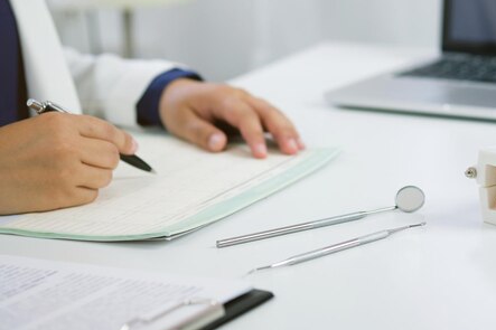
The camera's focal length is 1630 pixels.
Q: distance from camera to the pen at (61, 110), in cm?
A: approx. 122.8 centimetres
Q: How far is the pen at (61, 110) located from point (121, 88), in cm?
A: approx. 23.2 centimetres
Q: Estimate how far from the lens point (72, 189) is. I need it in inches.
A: approx. 46.3 inches
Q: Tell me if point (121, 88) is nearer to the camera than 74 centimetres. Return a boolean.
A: false
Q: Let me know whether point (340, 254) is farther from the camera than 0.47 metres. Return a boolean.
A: true
